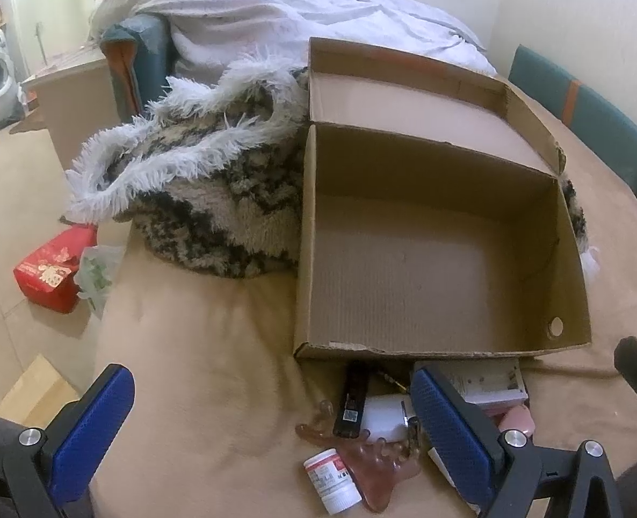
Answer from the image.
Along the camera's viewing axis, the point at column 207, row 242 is 11.1 inches out.
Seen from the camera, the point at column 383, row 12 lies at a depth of 36.6 inches.
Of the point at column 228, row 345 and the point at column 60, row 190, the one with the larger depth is the point at column 60, row 190.
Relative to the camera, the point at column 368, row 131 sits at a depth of 9.9 inches.
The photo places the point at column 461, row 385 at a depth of 9.2 inches.
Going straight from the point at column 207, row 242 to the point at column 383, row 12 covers 44.8 inches.
